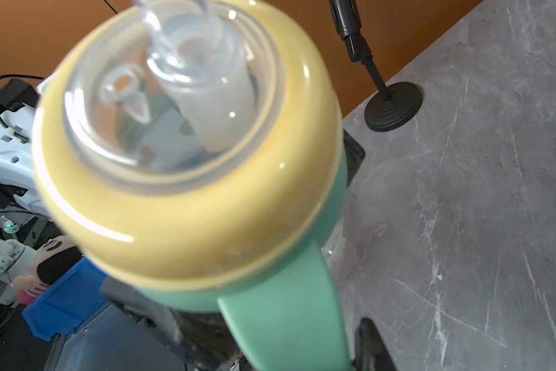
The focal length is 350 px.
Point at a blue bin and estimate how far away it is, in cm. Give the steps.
Pixel: (69, 301)
Opposite edges: (52, 285), (83, 320)
Apparent size = sqrt((83 - 52)**2 + (320 - 285)**2) = 47 px
True size ~ 10.8 cm
Depth = focal length * true size / apparent size = 350 * 10.8 / 47 = 80.4 cm
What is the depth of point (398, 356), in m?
0.37
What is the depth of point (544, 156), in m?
0.42
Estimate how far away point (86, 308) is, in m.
0.78
